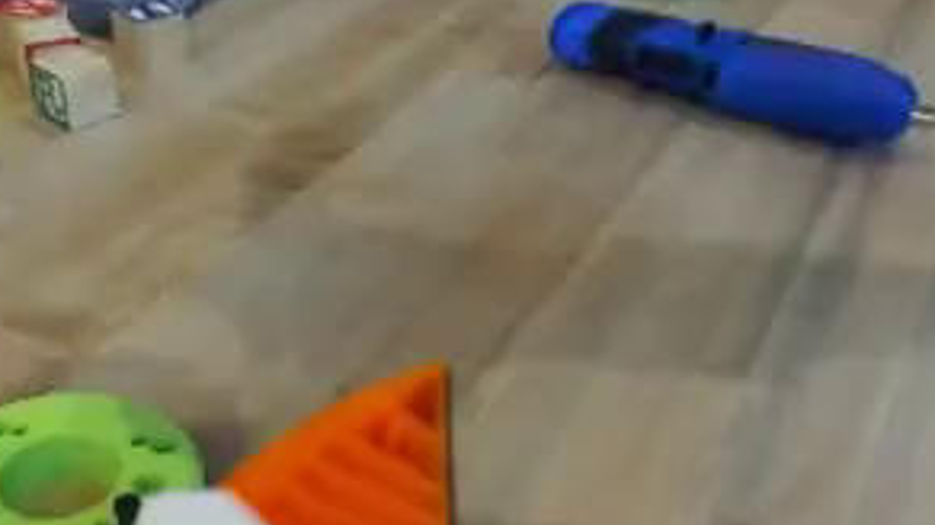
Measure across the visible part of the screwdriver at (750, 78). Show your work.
True size ≈ 4.3 cm
Edges: (740, 115), (763, 35)
Size in the image = √((763 − 740)² + (115 − 35)²) = 83 px
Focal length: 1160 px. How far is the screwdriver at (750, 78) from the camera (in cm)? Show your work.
Depth = focal length × true size ÷ size in the image = 1160 × 4.3 ÷ 83 = 60.1 cm
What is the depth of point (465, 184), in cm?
57.4
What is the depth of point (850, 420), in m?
0.448
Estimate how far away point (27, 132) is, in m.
0.587
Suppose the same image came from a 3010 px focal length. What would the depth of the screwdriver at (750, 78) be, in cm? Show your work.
Depth = focal length × true size ÷ size in the image = 3010 × 4.3 ÷ 83 = 155.9 cm
